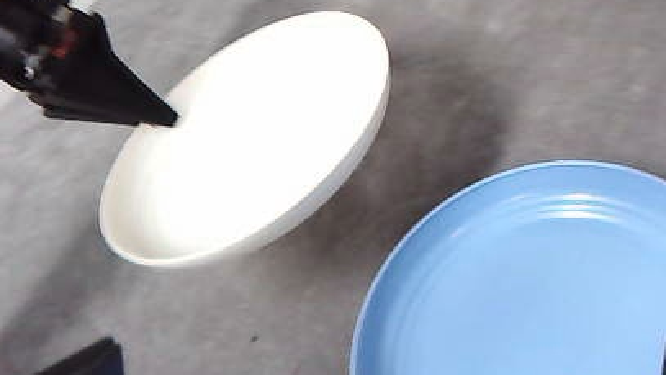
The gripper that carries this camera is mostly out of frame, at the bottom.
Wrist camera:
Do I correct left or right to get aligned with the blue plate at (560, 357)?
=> right
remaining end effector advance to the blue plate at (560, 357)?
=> 19.9 centimetres
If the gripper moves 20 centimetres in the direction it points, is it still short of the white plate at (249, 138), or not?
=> yes
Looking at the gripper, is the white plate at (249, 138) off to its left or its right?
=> left
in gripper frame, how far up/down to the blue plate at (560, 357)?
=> down by 13.7 centimetres
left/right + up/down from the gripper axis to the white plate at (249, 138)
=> left by 9.3 centimetres, then down by 7.4 centimetres
